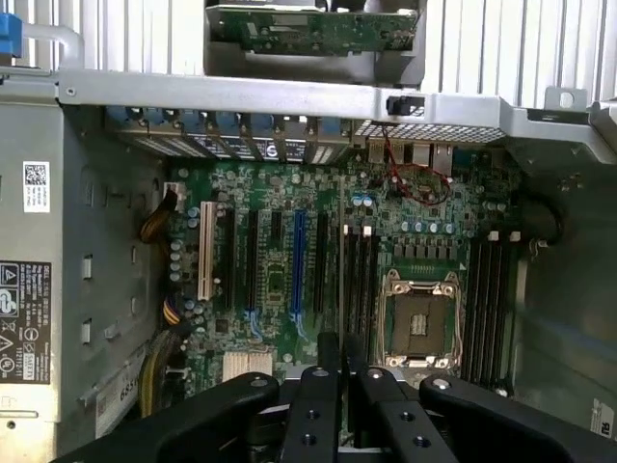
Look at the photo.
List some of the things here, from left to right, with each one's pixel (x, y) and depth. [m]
1. open metal computer case: [98, 102], 0.187 m
2. black yellow cable bundle: [151, 378], 0.272 m
3. black yellow cable bundle: [151, 231], 0.276 m
4. black yellow cable bundle: [171, 315], 0.314 m
5. green circuit board: [256, 31], 0.302 m
6. green circuit board: [277, 240], 0.344 m

